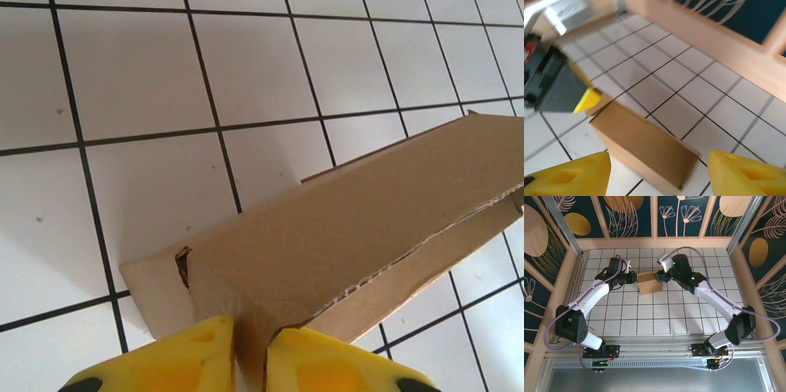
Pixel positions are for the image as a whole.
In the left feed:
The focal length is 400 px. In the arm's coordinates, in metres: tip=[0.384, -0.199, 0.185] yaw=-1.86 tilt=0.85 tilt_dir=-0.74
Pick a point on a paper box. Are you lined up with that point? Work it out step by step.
Paper box: at (374, 214)
Going straight down, the gripper lands at: (117, 316)
Offset right in the picture ≈ 0.040 m
Offset up in the picture ≈ 0.033 m
Picture right, in the arm's axes = (cos(yaw), sin(yaw)) = (cos(-1.86), sin(-1.86)) = (-0.285, -0.958)
Picture up, in the arm's axes = (-sin(yaw), cos(yaw)) = (0.958, -0.285)
Move = offset right * picture right + offset up * picture up = 0.040 * (-0.285, -0.958) + 0.033 * (0.958, -0.285) = (0.020, -0.048) m
Target = tip + move = (0.384, -0.199) + (0.020, -0.048) = (0.404, -0.247) m
Length of the move = sqrt(0.020^2 + (-0.048)^2) = 0.052 m
Lined up (within 0.02 m)? 0.052 >= 0.02, so no
